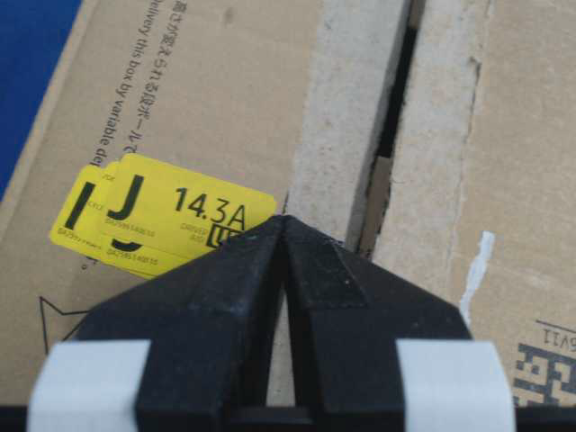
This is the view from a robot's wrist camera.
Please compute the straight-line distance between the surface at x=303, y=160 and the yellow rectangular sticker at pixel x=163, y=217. They're about 4.4 cm apart.
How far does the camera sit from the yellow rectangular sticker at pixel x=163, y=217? Roughly 15.1 cm.
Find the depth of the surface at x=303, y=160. Looks like 16.7 cm.
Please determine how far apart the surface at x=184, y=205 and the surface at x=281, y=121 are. roughly 3.6 cm
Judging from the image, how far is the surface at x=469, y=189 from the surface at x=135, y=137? ~9.1 cm
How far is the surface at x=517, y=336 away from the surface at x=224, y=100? About 10.7 cm.
